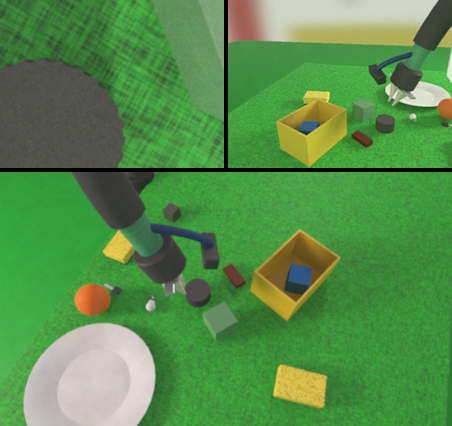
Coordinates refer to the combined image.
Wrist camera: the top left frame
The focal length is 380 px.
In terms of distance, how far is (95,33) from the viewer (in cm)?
15.9

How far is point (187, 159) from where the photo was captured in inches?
6.64

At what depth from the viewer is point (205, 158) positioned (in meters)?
0.170

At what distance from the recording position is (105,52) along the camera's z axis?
16.0 centimetres

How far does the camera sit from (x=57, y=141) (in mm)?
129

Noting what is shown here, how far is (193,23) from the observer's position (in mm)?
124

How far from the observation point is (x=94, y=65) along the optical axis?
16.0cm

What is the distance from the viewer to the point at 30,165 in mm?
129

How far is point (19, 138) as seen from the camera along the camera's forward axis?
0.418ft
